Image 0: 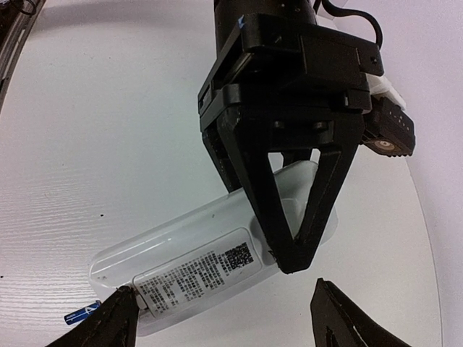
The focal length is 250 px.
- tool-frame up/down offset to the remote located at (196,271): up by 0.4 centimetres
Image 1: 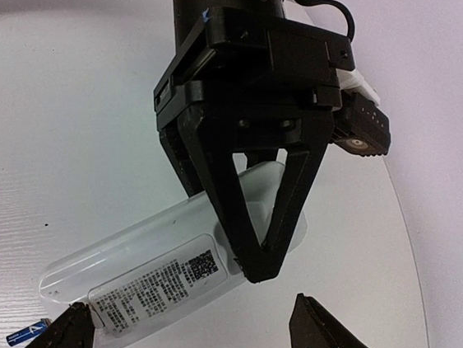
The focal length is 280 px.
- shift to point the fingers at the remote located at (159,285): left by 1.3 centimetres; up by 0.2 centimetres
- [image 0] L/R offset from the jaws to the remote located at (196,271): left by 1.3 centimetres
